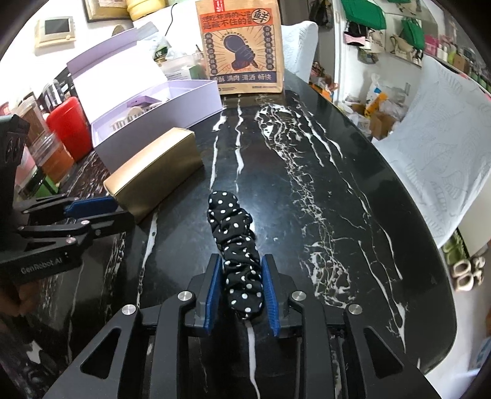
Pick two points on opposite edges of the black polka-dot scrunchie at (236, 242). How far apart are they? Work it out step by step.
Physical size ~ 2.3 cm
Edges: (221, 256), (256, 247)
Size in the image = sqrt((256 - 221)**2 + (256 - 247)**2) = 36 px
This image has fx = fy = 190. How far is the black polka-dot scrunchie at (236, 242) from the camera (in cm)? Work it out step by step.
Distance = focal length * physical size / size in the image = 190 * 2.3 / 36 = 12.1 cm
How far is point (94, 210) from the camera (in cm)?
14.9
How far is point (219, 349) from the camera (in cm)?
9.7
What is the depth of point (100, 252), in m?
0.155
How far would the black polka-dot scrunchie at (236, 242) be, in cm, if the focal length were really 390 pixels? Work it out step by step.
Distance = focal length * physical size / size in the image = 390 * 2.3 / 36 = 24.9 cm
